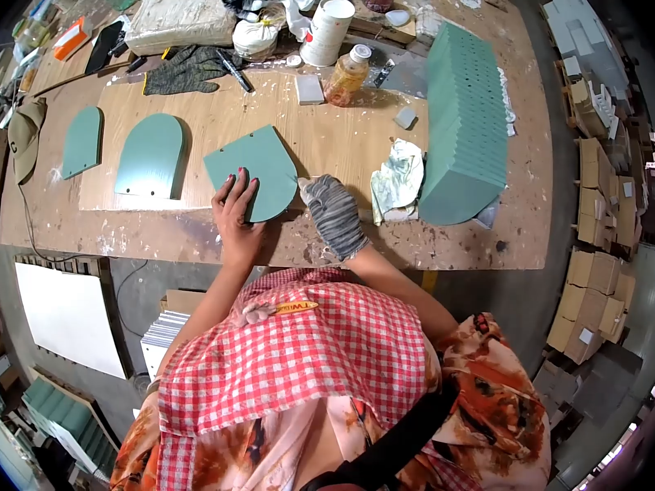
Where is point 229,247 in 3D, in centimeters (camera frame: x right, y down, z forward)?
(-16.0, 0.3, 38.9)

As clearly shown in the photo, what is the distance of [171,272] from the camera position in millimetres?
1198

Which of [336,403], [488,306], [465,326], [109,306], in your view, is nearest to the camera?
[336,403]

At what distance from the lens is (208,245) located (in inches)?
17.44

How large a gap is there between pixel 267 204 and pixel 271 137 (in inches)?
5.25

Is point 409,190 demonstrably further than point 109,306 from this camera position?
No

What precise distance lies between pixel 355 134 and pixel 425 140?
172mm

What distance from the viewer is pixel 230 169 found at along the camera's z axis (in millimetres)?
414

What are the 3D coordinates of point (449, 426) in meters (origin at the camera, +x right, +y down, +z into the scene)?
(0.094, 0.137, 0.137)

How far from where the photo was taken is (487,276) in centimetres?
169.6

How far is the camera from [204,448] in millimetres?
119

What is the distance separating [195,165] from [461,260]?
2.136ft

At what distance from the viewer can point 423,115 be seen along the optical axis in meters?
0.513

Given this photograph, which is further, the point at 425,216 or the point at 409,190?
the point at 425,216

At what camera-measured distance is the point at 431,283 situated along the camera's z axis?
1624 millimetres

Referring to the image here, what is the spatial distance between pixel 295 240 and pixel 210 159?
0.739 ft

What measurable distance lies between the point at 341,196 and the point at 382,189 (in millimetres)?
153

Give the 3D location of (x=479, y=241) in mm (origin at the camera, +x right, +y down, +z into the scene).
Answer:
(414, -13, 596)

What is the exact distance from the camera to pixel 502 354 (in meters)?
0.230

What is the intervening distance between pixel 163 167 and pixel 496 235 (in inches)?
32.98

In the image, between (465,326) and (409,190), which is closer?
(465,326)

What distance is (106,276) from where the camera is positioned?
1113 millimetres

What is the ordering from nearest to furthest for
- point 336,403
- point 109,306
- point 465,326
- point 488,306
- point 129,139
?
1. point 336,403
2. point 465,326
3. point 129,139
4. point 109,306
5. point 488,306
